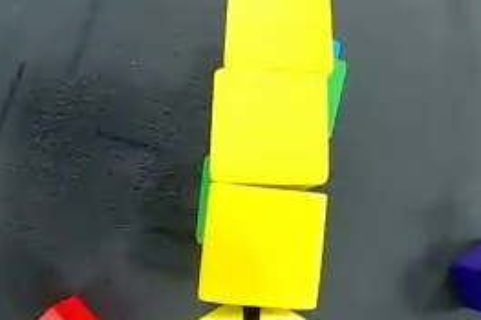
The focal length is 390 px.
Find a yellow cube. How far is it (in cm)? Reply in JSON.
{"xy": [266, 233], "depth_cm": 9.1}
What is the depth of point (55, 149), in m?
0.182
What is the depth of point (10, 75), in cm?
18.5
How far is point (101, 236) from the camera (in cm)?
17.8
